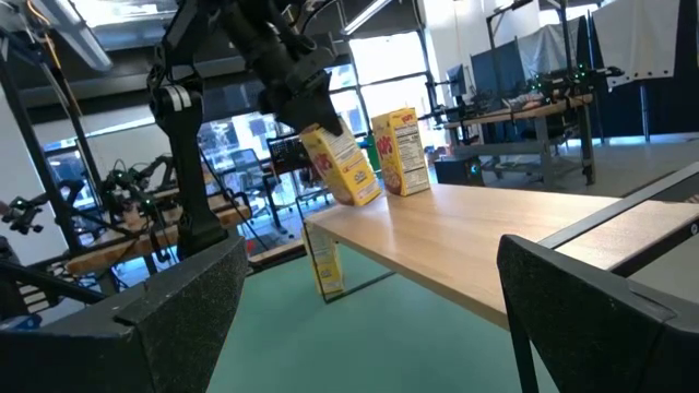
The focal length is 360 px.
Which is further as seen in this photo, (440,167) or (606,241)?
(440,167)

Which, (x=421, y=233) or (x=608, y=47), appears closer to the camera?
(x=421, y=233)

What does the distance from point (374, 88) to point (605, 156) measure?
3.110 meters

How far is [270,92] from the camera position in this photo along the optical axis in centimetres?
45.9

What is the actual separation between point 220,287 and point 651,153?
16.938 feet

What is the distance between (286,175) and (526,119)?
2974 mm

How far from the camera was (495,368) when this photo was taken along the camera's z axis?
36.3 cm

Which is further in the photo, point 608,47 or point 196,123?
point 608,47

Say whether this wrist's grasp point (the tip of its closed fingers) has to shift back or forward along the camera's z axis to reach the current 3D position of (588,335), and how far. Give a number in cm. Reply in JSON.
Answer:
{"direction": "back", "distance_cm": 3.6}

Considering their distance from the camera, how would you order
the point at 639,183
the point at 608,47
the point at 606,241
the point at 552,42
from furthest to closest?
1. the point at 608,47
2. the point at 552,42
3. the point at 639,183
4. the point at 606,241

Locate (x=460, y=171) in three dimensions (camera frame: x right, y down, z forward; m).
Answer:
(1.152, -0.258, 3.637)

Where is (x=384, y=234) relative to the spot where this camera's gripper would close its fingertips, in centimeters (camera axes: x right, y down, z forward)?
(3.0, 2.2, 27.9)

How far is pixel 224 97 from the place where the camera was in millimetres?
4756

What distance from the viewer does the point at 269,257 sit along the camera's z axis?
858 mm

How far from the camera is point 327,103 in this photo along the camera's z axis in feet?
1.479

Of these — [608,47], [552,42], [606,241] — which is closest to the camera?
[606,241]

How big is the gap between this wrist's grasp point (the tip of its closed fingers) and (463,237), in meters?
0.235

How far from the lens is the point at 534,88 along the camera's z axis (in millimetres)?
3502

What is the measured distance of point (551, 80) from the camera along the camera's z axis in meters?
3.412

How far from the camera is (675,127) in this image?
4710mm

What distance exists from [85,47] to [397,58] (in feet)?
12.153

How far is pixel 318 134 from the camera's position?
471mm

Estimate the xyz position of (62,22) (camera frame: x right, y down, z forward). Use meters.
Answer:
(-2.501, -1.534, 3.088)

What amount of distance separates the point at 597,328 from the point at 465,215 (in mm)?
316

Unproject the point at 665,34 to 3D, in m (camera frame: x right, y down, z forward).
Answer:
(3.976, -2.035, 4.405)

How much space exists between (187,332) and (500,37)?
526.0 centimetres

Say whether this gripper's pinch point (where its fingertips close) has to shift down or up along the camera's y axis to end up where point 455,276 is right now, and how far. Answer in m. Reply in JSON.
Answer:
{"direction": "down", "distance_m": 0.039}
